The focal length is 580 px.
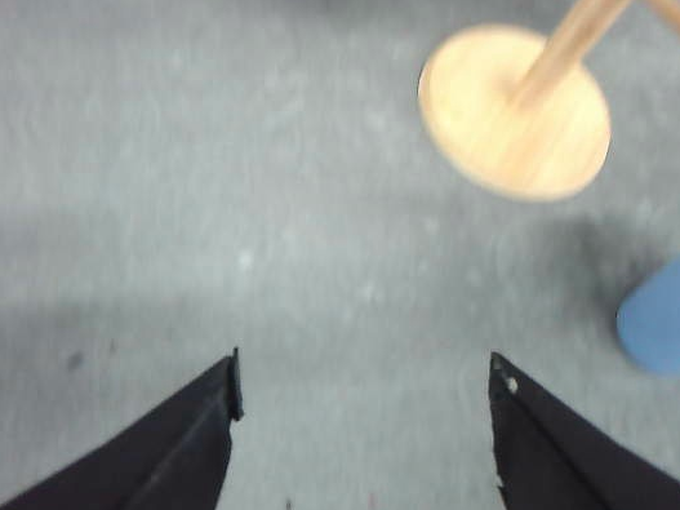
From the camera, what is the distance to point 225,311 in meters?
0.339

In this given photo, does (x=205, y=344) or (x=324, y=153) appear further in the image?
(x=324, y=153)

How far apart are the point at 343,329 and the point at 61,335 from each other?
0.152 m

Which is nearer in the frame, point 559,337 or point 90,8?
point 559,337

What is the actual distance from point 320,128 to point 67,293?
0.619ft

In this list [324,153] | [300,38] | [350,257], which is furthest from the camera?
[300,38]

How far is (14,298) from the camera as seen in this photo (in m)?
0.320

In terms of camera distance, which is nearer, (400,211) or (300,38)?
(400,211)

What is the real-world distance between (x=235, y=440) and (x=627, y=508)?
0.263m

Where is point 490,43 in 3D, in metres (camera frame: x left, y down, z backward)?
(-0.118, -0.166, -0.452)

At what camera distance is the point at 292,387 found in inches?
12.96

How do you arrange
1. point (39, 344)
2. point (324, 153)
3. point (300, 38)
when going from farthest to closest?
point (300, 38), point (324, 153), point (39, 344)

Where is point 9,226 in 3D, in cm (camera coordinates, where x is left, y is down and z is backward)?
(18.3, -1.6, -33.5)

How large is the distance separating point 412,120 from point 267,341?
7.63 inches

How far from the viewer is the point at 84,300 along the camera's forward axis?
0.327 metres

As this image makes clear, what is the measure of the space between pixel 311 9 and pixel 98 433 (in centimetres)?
32.7

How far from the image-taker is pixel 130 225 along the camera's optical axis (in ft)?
1.145

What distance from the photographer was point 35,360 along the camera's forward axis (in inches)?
12.22

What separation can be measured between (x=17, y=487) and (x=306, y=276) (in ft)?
0.580

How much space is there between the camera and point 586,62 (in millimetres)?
483

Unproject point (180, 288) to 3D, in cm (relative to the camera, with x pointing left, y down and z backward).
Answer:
(9.1, 1.9, -34.0)

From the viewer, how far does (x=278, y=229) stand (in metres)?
0.367

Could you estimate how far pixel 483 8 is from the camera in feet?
1.591
